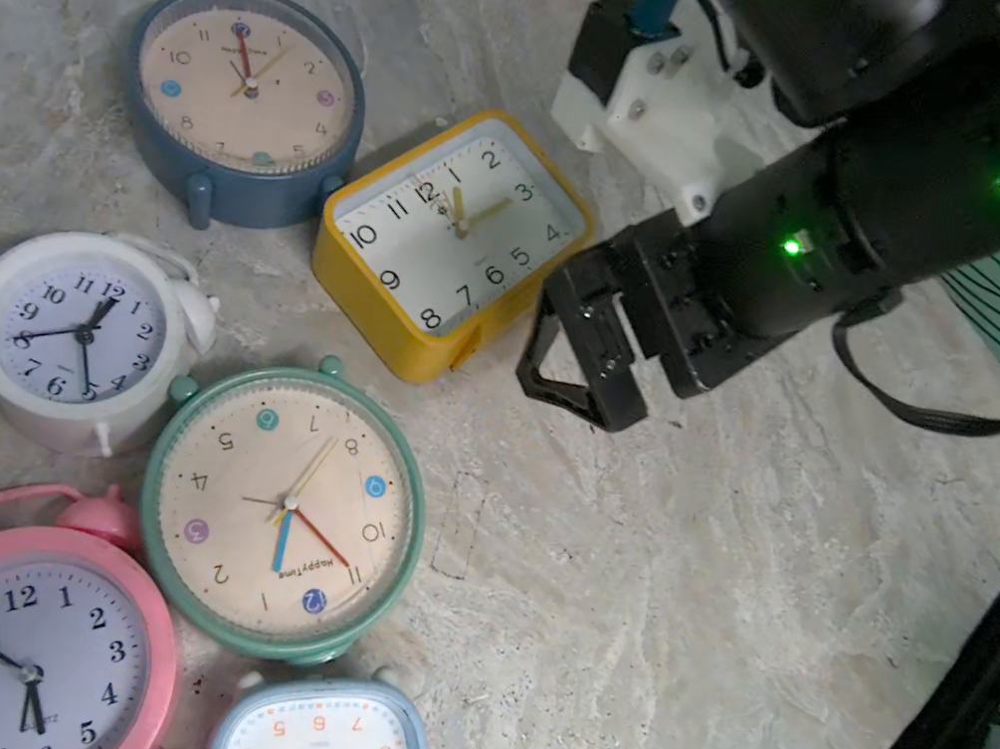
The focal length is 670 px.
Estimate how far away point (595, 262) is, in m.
0.27
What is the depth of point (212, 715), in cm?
29.8
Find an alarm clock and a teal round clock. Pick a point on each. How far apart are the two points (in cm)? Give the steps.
Alarm clock: at (244, 94), depth ≈ 36.5 cm
Teal round clock: at (284, 509), depth ≈ 30.2 cm
Offset across the image ≈ 21.1 cm
Depth offset = 36.5 - 30.2 = 6.3 cm
Straight-line distance = √(offset across the image² + depth offset²) = √(21.1² + 6.3²) = 22.0 cm
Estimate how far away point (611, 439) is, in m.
0.40
